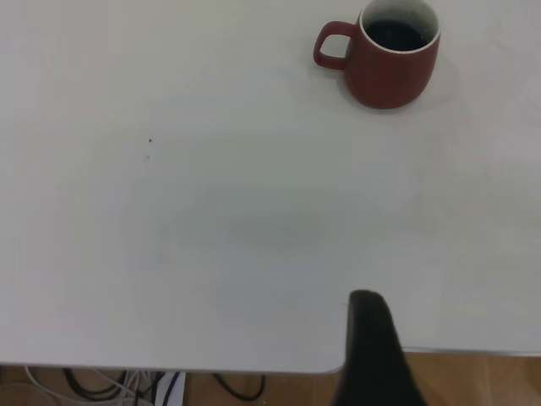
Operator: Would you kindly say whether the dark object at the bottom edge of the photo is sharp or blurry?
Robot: It is blurry.
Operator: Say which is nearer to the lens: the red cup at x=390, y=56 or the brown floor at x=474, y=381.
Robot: the red cup
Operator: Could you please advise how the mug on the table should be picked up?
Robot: Grip it by the handle and keep it upright, as there seems to be dark liquid inside.
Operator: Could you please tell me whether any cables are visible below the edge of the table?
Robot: Yes, there are.
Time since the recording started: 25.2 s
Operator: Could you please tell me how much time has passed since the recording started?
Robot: 25.2 seconds have passed since the recording started.
